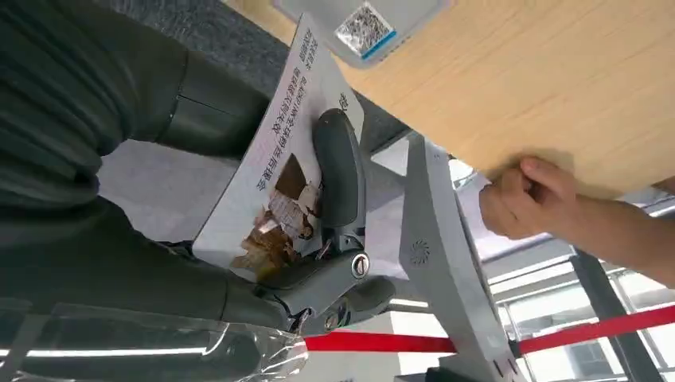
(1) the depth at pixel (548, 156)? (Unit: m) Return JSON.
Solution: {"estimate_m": 0.367}
